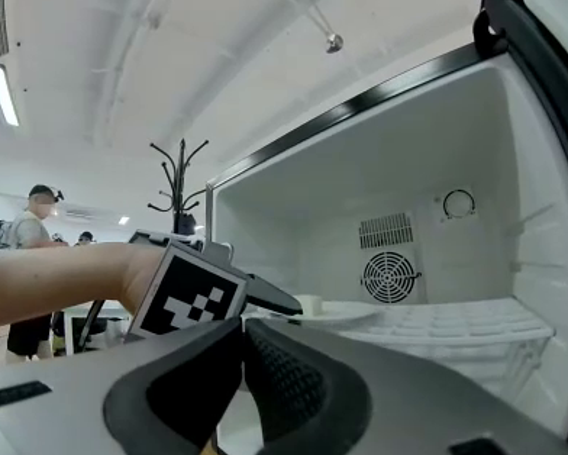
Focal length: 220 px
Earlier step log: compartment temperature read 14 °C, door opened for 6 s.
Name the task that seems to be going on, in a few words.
placing or retrieving something in a fridge
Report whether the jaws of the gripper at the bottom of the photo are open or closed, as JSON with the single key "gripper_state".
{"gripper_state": "closed"}
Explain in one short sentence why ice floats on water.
Ice floats because it is less dense than liquid water.
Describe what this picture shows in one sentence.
A wrist-level view shows grippers, one with a black-and-white marker and an arm beside it, at an open white fridge-like compartment, with a coat rack and people in the background.
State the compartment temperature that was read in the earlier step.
14 °C
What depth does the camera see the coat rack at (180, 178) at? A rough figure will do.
4 feet
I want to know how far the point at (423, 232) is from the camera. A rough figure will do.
1 foot
